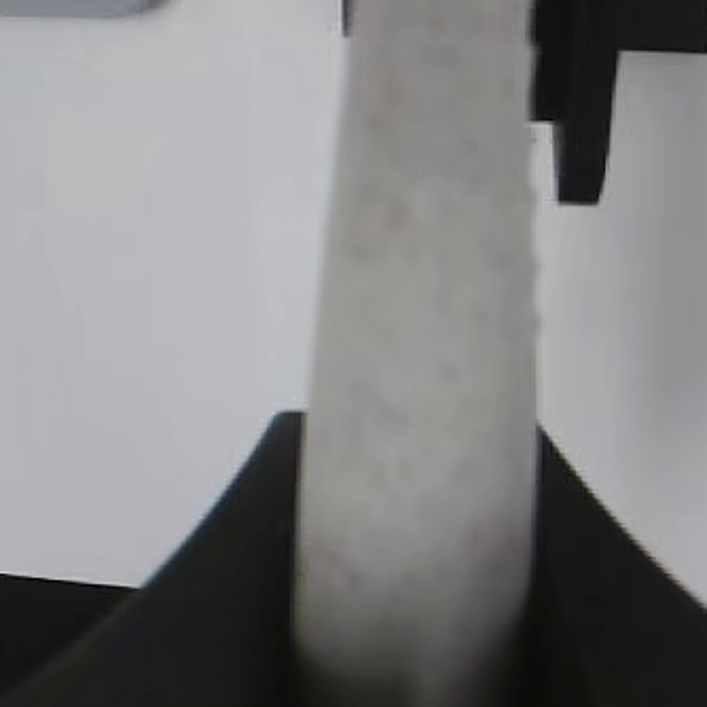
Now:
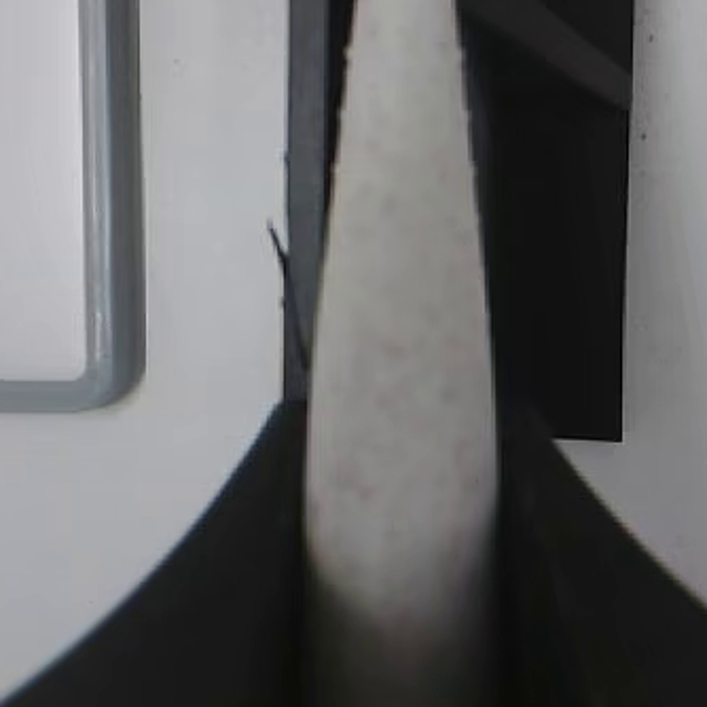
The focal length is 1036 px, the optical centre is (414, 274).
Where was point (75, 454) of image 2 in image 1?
[112, 63]
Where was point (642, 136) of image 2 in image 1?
out of view
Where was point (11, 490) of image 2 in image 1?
[47, 100]
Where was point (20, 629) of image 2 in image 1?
[70, 243]
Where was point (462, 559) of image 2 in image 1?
moved
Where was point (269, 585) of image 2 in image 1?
on the gripper
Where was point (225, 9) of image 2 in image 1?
out of view
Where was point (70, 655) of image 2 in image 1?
on the gripper
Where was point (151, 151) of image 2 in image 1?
out of view
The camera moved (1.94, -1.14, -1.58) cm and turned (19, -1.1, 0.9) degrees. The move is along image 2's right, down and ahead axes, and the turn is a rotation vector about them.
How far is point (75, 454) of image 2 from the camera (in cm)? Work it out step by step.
In image 1: (112, 63)
Lens distortion: small
Corrected for the turn = (112, 63) rotated by (-19, 1.1, -0.9) degrees = (136, 415)
Disparity in x = 136 - 75 = 61 px
Pixels from centre = 136 - 414 = -278 px
Depth = (focal length * move right - pixels from centre * move ahead) / disparity = (1036 * 1.94 - (-278) * (-1.58)) / 61 = (2009.84 - 439.24) / 61 = 1570.6 / 61 = 25.7 cm
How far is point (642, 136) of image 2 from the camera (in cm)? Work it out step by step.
In image 1: out of view, so can't triangulate
Depth ~ 23.7 cm
